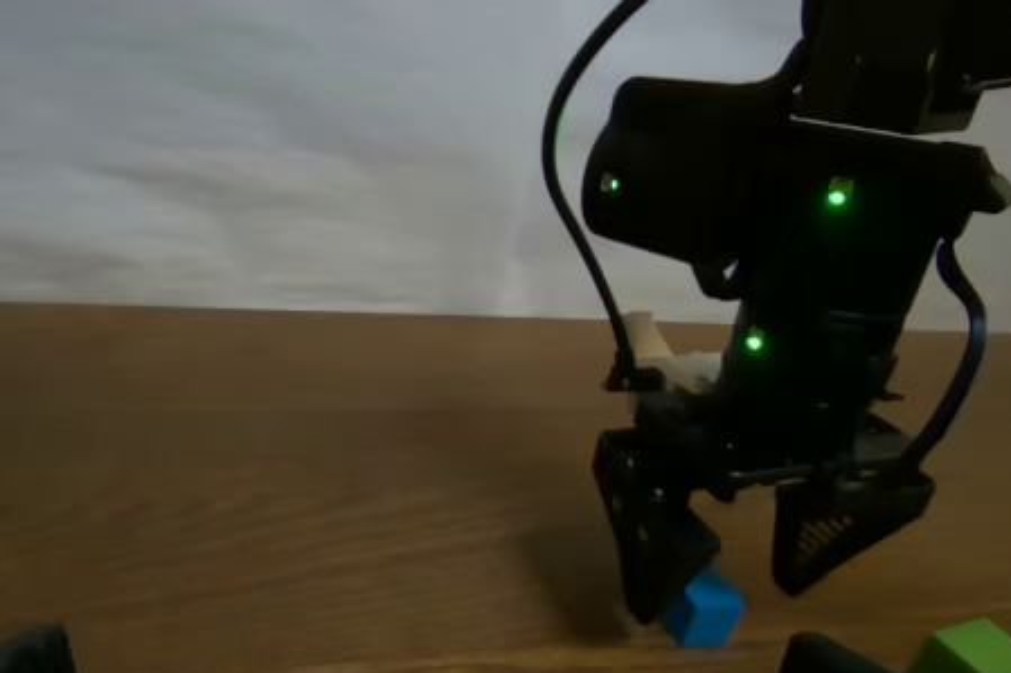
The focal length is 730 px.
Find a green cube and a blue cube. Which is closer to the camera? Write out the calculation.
Green cube: at (985, 671), depth ≈ 26.2 cm
Blue cube: at (701, 608), depth ≈ 34.3 cm
Depths: 26.2 < 34.3
Closer to the camera: green cube
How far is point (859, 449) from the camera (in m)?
0.27
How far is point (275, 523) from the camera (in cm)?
39.1
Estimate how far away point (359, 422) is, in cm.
49.2
